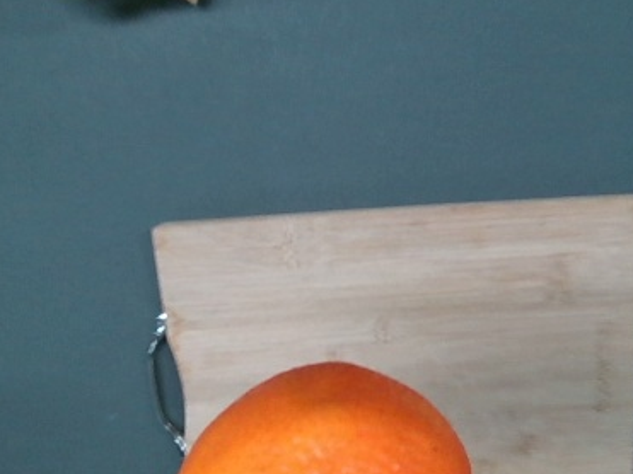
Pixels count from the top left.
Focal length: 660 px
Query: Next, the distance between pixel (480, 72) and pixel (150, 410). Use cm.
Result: Roughly 33.4 cm in a straight line.
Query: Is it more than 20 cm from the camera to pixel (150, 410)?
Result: yes
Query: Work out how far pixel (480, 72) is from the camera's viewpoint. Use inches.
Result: Its depth is about 17.0 in.
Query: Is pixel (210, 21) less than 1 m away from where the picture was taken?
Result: yes
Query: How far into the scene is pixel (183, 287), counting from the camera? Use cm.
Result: 46.2 cm or so.
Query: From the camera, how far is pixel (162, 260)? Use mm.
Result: 460 mm, roughly.
